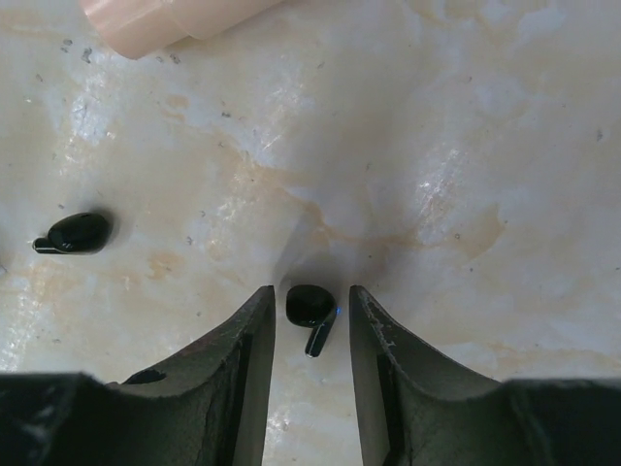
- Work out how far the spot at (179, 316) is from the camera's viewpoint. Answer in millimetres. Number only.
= 165
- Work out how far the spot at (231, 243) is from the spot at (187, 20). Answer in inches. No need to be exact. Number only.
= 3
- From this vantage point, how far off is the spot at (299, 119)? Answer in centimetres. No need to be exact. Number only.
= 13
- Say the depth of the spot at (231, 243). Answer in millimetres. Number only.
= 151
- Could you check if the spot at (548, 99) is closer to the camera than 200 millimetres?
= yes
